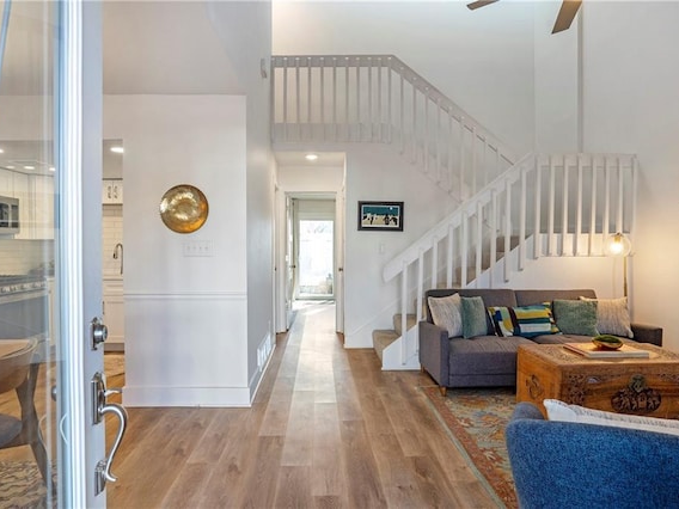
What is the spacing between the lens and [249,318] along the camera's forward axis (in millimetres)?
3184

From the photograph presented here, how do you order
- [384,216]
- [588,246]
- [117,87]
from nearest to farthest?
[117,87], [588,246], [384,216]

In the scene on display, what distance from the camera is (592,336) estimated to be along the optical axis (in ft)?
11.9

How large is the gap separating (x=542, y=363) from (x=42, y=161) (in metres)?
2.85

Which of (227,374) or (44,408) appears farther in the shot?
(227,374)

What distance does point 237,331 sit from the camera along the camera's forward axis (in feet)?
10.1

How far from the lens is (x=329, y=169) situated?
569cm

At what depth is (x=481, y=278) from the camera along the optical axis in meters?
4.15

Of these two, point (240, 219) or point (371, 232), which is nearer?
point (240, 219)

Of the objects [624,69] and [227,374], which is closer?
[227,374]

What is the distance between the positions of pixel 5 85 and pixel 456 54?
20.5 feet

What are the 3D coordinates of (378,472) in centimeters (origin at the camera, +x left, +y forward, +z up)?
(-21, 217, -121)

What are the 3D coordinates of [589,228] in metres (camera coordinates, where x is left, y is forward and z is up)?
(-2.68, 4.24, 0.28)

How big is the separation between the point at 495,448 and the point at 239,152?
8.93 ft

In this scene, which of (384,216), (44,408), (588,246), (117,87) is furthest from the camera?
(384,216)

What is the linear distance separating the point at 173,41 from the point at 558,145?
204 inches

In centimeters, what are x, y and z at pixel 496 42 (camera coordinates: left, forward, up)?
(-232, 584, 314)

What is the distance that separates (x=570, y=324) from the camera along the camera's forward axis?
3.71 m

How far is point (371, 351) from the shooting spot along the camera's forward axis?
4698mm

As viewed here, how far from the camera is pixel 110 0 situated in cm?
175

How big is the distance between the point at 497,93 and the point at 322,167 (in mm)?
2856

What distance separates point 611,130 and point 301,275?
678 cm

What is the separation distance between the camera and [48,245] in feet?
2.34
